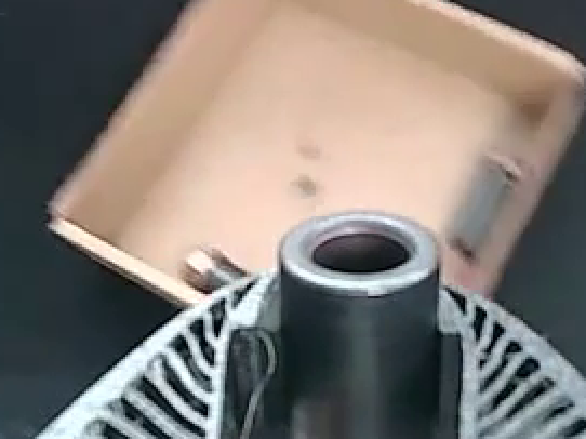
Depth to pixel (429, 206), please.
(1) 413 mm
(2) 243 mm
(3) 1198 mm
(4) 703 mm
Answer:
1
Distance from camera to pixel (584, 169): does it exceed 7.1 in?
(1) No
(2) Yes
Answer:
2
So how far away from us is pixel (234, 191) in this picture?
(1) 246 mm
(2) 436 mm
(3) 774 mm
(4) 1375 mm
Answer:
2
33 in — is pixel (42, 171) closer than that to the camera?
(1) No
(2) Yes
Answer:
2
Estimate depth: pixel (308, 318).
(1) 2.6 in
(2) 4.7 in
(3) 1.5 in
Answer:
2
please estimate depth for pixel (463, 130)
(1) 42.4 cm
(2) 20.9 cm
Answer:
1
